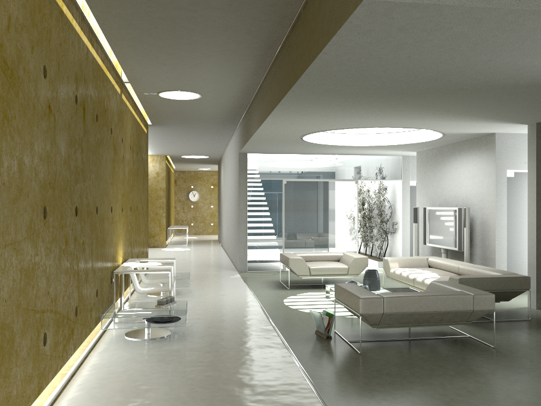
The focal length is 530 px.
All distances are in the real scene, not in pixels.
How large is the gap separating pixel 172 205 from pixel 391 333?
63.7ft

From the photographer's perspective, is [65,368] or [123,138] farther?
[123,138]

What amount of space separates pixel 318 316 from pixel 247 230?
243 inches

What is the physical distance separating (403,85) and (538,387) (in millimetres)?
2986

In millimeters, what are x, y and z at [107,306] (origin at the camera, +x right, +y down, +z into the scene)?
(-1982, 1262, 6453)

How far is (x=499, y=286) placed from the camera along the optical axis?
22.3 feet

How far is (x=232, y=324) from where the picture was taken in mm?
6672

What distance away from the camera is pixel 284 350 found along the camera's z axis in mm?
5456

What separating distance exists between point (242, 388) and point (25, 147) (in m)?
2.48

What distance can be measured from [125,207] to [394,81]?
472cm

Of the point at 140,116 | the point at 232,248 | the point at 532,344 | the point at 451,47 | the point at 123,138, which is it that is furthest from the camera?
the point at 232,248

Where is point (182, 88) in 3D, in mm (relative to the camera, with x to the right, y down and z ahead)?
(-1350, -1758, 8149)

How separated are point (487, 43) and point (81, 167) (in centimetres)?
364

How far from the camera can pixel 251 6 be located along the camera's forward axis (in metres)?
4.78

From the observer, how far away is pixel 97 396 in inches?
163

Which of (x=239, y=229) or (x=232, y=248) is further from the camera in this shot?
(x=232, y=248)

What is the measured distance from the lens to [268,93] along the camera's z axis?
711 cm

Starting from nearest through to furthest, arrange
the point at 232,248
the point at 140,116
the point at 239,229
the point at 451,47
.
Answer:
the point at 451,47 < the point at 140,116 < the point at 239,229 < the point at 232,248

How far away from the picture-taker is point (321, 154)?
1227cm

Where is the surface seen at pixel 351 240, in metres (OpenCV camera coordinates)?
(1.89, 0.88, 12.33)

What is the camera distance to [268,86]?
280 inches

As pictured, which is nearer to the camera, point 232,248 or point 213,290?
point 213,290

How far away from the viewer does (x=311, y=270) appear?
9.40 m
